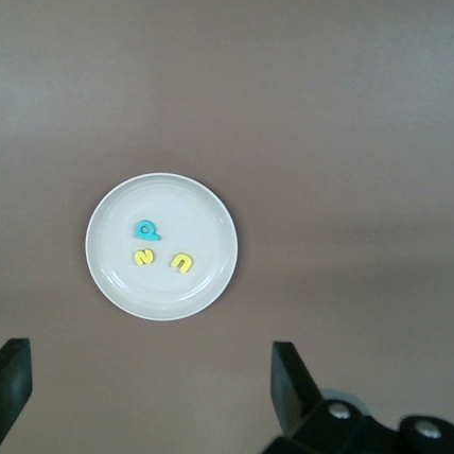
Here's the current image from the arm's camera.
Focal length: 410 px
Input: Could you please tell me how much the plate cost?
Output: Can't tell from the photo
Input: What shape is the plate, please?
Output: The plate is round.
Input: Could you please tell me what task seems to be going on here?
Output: Possibly picking or placing small letters
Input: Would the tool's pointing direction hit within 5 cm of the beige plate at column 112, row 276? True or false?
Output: false
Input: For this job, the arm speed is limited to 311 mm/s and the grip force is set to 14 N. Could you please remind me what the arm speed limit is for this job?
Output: The arm speed limit is 311 mm/s.
